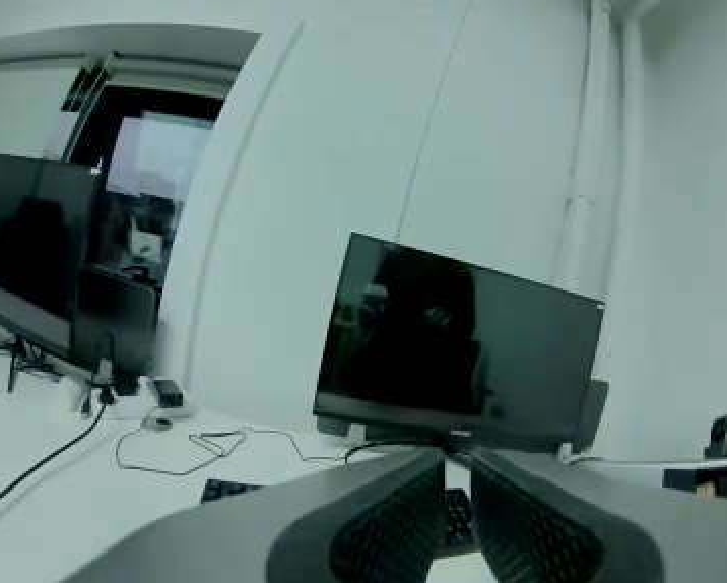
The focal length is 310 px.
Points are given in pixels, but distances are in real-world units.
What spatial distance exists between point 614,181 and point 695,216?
321 mm

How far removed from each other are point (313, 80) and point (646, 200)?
1.171 m

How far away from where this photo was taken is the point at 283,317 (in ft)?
2.699

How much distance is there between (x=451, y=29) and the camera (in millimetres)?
844

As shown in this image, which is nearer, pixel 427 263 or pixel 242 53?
pixel 427 263

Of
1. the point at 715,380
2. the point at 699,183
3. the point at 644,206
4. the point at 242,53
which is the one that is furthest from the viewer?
the point at 242,53

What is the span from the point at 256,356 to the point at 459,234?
648mm

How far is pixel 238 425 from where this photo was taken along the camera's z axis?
2.278 feet

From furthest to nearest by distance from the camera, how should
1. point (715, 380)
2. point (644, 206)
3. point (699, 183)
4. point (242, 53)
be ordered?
1. point (242, 53)
2. point (644, 206)
3. point (699, 183)
4. point (715, 380)

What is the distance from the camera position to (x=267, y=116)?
2.707 ft

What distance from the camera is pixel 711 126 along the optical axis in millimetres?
517

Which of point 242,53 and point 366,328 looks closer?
point 366,328

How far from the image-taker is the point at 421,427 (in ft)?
1.957

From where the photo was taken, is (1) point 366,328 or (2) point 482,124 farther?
(2) point 482,124

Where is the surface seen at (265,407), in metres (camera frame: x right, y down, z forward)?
(-0.272, 0.305, 0.817)

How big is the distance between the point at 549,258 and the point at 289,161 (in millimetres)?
831

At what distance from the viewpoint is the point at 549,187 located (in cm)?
85.1

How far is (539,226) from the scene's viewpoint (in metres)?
0.848

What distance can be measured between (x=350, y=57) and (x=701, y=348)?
136.8 centimetres

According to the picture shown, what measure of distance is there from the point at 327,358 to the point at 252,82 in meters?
0.794

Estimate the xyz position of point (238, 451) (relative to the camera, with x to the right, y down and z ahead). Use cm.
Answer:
(-26.2, 31.4, 58.6)

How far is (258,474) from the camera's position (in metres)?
0.529

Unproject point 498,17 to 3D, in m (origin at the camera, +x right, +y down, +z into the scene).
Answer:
(0.432, -1.050, 0.851)
